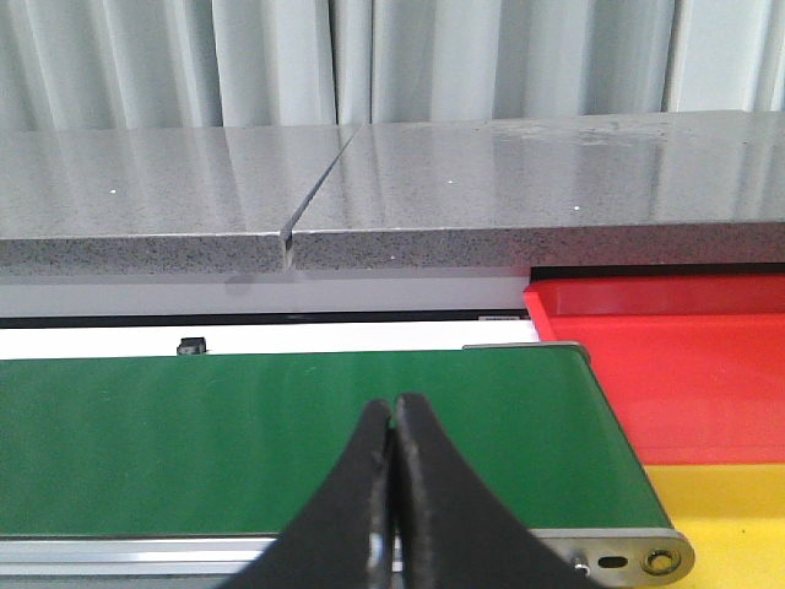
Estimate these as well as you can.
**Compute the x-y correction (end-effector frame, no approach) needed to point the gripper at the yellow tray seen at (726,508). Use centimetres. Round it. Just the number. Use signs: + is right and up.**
[+18, -17]

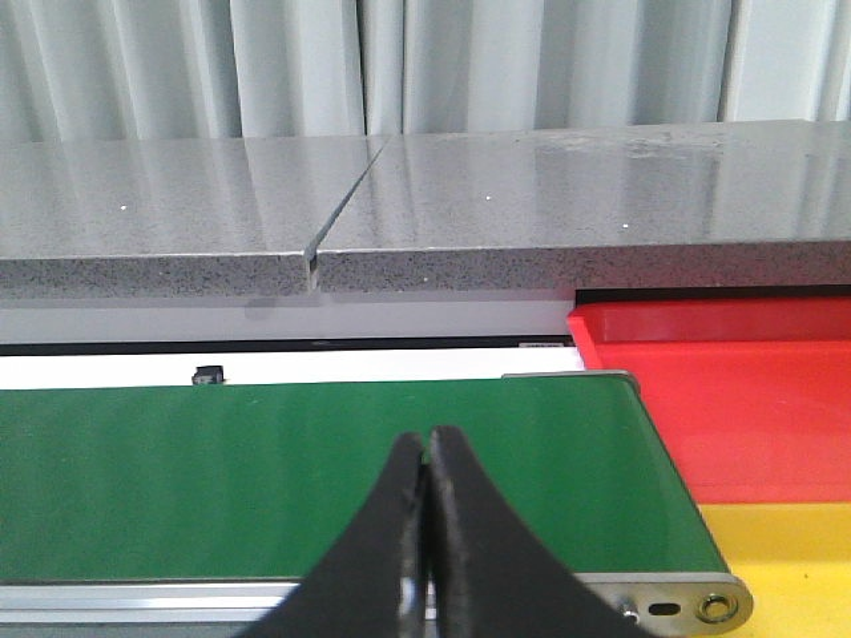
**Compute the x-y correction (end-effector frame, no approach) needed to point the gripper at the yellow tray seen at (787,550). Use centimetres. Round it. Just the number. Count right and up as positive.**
[+18, -17]

